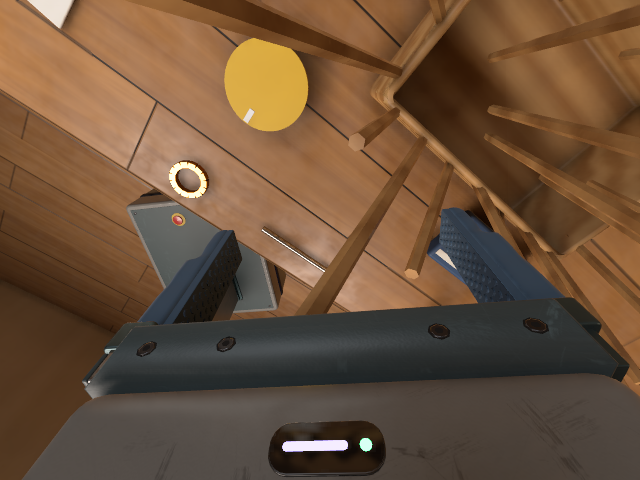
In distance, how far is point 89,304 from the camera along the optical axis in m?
1.591

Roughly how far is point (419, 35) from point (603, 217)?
0.229 m

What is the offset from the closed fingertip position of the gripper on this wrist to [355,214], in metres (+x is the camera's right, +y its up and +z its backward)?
(0.047, 0.037, -0.301)

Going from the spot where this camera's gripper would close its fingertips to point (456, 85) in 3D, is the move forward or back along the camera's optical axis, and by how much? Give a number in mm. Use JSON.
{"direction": "forward", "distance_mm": 201}

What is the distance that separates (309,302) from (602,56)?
0.465m

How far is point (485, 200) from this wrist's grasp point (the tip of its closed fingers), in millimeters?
195

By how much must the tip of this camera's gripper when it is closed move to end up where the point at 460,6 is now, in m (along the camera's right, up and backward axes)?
(0.102, 0.181, -0.070)

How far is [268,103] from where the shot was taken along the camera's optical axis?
35.6cm

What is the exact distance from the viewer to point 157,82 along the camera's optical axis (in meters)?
0.386

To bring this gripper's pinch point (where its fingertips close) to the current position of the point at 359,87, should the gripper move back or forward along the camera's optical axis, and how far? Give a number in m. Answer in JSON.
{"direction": "forward", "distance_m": 0.215}

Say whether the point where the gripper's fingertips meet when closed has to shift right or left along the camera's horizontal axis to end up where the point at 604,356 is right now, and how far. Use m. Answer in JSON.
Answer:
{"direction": "right", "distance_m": 0.046}

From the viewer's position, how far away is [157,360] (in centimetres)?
7.1

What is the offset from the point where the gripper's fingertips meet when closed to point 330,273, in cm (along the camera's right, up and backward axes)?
(-0.4, -1.6, 4.1)

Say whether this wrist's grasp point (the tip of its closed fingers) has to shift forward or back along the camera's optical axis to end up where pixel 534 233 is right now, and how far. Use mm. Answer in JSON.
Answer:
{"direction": "forward", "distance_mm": 162}

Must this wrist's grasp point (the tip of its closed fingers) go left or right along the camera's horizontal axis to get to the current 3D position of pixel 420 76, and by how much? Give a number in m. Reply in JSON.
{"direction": "right", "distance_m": 0.114}

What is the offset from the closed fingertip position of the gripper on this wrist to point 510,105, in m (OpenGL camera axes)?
(0.230, 0.166, -0.209)

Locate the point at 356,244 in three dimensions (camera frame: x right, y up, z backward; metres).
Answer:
(0.017, -0.002, -0.140)

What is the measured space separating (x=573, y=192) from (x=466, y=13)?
279 millimetres

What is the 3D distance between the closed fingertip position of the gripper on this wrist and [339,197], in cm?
29.6

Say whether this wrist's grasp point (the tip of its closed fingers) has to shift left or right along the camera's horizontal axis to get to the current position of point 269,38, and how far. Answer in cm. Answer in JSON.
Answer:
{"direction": "left", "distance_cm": 2.6}
